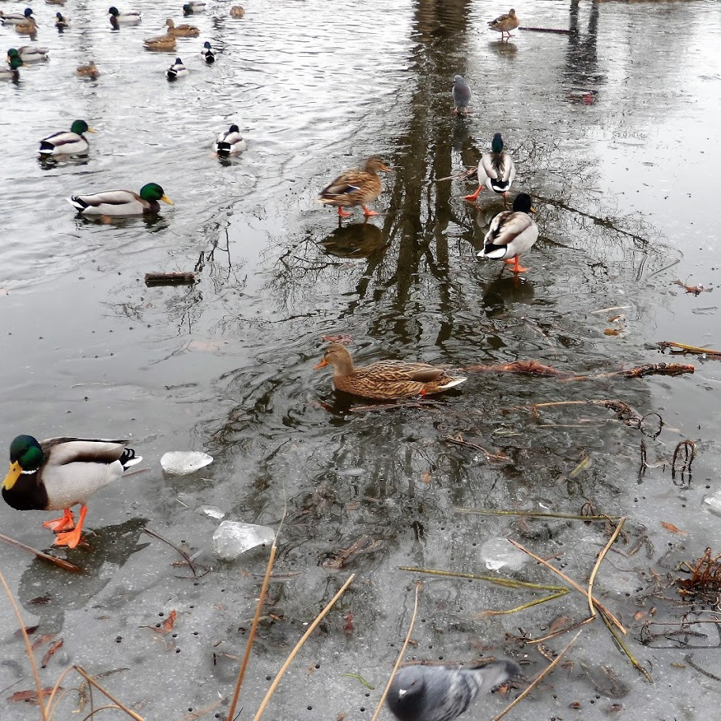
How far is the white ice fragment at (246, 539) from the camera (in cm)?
416.0
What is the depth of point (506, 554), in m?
4.098
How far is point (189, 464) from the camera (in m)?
4.727
